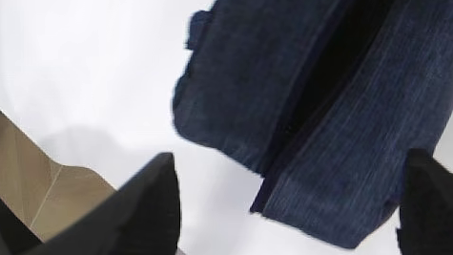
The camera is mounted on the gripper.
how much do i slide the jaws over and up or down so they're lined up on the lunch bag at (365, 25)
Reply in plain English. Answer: 3.5 centimetres to the right and 1.4 centimetres up in the gripper's frame.
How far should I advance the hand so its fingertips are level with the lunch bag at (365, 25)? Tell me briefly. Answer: Looks like 9.1 centimetres.
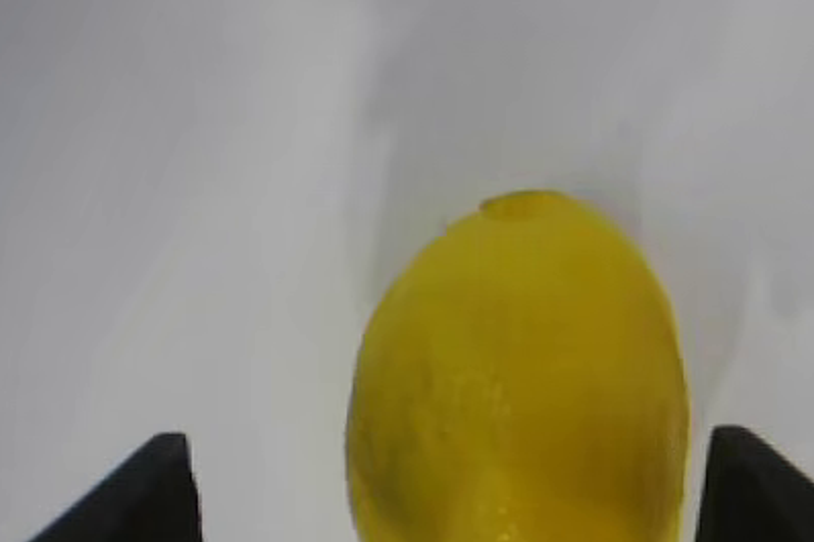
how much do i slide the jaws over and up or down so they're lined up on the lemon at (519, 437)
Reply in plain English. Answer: 0.9 centimetres to the right and 1.1 centimetres up in the gripper's frame.
